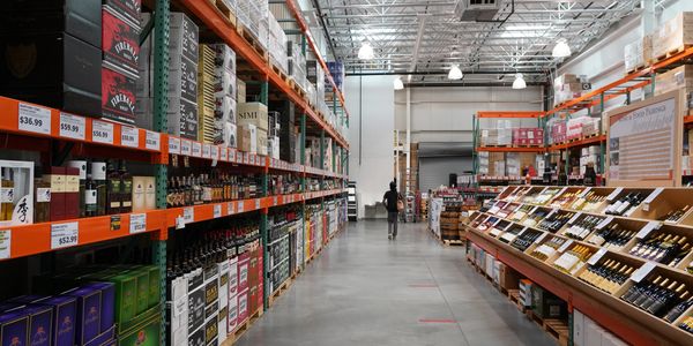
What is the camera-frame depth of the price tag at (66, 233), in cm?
210.5
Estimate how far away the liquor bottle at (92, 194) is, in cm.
246.5
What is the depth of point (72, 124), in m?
2.14
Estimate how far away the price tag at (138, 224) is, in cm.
277.3
